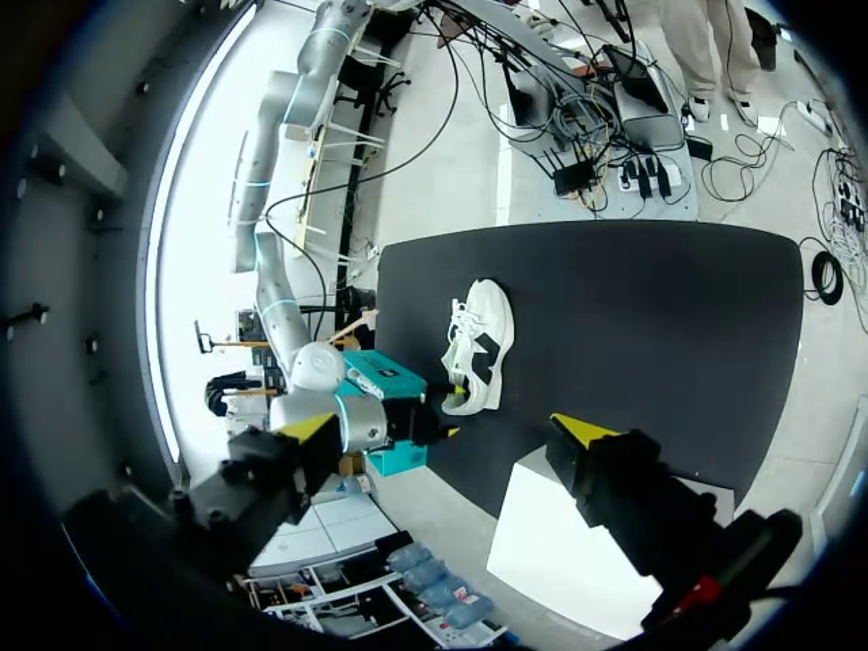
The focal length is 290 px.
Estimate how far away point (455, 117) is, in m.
1.853
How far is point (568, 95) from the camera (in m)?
0.776
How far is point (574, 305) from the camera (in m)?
0.467
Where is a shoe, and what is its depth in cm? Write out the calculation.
Location: (480, 335)
Opposite edges: (464, 415), (490, 282)
Apparent size = √((490 - 464)² + (415 - 282)²) = 136 px
Real size ≈ 27.9 cm
Distance = focal length × real size / apparent size = 290 × 27.9 / 136 = 59.5 cm
